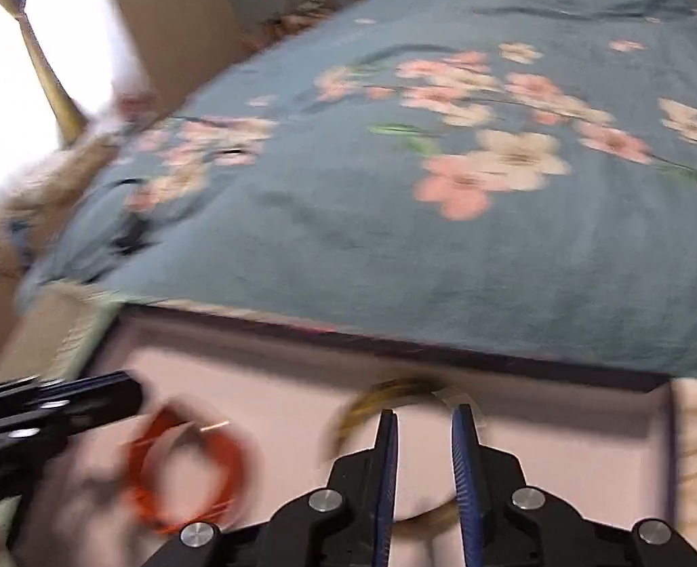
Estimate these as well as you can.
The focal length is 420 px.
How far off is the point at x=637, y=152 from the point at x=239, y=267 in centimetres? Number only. 43.7
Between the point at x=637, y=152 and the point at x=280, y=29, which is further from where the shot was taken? point at x=280, y=29
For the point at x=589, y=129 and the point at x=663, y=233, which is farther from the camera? point at x=589, y=129
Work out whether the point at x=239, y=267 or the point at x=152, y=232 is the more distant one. point at x=152, y=232
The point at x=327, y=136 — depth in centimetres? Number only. 46.8
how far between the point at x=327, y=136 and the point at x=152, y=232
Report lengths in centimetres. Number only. 33.4
